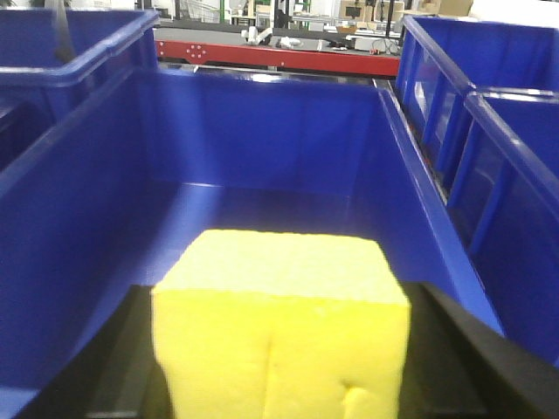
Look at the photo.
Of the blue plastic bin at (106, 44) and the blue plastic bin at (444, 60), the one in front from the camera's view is the blue plastic bin at (106, 44).
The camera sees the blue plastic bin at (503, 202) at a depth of 49.0cm.
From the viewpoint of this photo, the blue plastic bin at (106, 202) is 50.6cm away.
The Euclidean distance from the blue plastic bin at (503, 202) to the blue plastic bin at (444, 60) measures 32.9cm.
